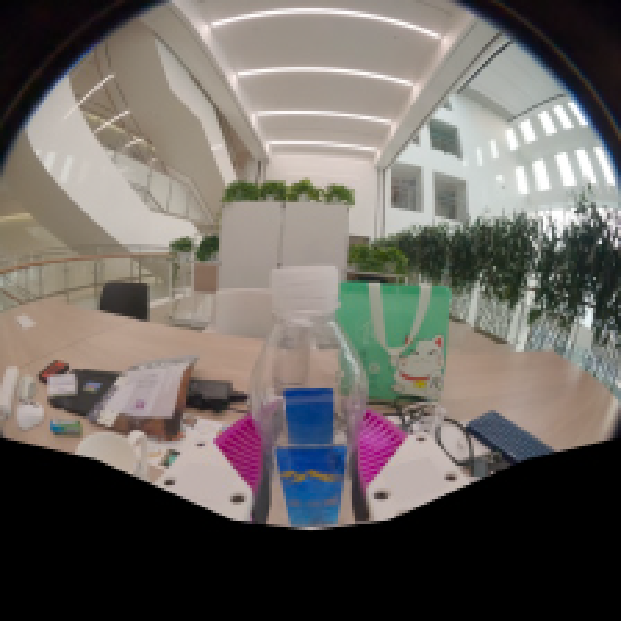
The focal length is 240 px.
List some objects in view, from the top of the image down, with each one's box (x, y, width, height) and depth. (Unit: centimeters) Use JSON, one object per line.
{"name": "green potted plant", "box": [222, 180, 36, 22], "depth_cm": 259.3}
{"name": "green potted plant", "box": [258, 180, 30, 22], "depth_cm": 266.8}
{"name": "green potted plant", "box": [286, 180, 36, 22], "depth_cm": 267.3}
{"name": "green potted plant", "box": [324, 183, 31, 22], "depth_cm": 267.0}
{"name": "green potted plant", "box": [194, 236, 25, 25], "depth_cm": 288.4}
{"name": "green potted plant", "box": [169, 236, 25, 50], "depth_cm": 283.7}
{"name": "green potted plant", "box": [349, 244, 59, 30], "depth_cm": 278.6}
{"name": "green gift bag", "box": [338, 283, 114, 119], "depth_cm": 46.2}
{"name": "black chair", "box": [100, 283, 50, 39], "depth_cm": 124.6}
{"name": "white chair", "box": [205, 288, 69, 50], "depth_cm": 94.1}
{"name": "black power adapter", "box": [186, 380, 61, 33], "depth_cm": 40.8}

